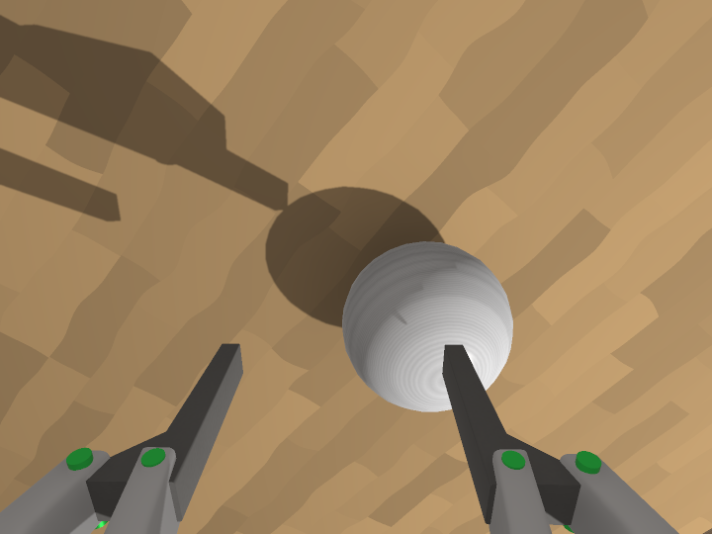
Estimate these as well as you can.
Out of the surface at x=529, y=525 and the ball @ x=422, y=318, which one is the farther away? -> the ball @ x=422, y=318
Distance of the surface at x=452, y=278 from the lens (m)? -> about 0.156 m
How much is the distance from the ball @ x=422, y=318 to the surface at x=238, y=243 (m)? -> about 0.092 m
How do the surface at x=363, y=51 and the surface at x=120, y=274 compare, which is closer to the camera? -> the surface at x=363, y=51
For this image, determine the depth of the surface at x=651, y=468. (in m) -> about 0.298 m
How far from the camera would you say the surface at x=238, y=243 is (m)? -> about 0.197 m
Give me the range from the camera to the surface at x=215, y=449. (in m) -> about 0.254 m
